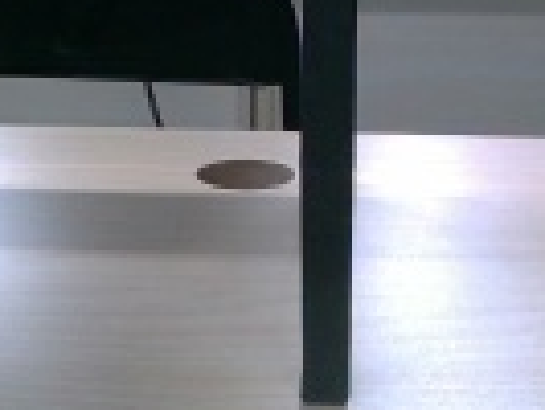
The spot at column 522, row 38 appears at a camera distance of 1.509 m.
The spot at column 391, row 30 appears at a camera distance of 1.515 m.
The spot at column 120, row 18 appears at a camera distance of 0.803 m.
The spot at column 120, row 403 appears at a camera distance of 0.202 m.
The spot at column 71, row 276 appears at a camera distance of 0.274 m.
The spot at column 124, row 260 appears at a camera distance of 0.287 m.
